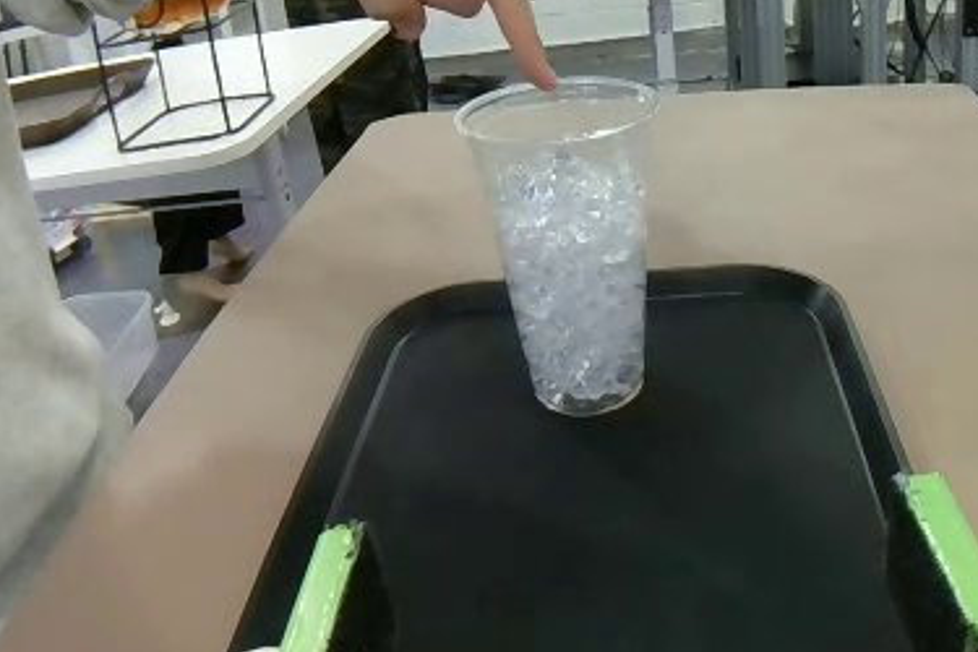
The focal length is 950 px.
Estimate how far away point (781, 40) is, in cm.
235.9
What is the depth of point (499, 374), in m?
0.495
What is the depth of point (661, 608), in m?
0.340
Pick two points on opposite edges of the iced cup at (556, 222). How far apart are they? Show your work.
Real size ≈ 15.7 cm
Opposite edges: (556, 89), (556, 410)
Apparent size = 410 − 89 = 321 px
